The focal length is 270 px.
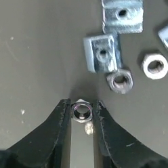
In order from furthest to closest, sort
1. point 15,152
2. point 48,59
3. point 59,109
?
1. point 48,59
2. point 59,109
3. point 15,152

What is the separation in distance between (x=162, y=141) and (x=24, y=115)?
0.09 metres

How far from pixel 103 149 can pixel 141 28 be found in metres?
0.07

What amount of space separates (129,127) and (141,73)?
3.5 centimetres

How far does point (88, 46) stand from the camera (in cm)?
13.8

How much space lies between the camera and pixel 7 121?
164 millimetres

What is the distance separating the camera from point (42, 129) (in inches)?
3.95

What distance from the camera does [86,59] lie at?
5.65 inches

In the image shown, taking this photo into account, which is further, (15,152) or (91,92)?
(91,92)

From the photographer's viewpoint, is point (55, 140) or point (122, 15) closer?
point (55, 140)

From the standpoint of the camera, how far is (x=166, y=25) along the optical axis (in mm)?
136

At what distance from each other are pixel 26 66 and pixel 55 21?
0.03m

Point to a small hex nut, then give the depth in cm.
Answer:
[83, 111], 15.8 cm

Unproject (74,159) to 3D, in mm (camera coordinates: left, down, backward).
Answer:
(6, 48, -172)

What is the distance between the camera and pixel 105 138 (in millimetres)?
91

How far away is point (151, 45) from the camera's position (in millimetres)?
141

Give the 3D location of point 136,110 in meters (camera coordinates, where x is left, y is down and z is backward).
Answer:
(-0.031, 0.016, -0.157)

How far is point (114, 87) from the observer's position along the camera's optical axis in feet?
0.49
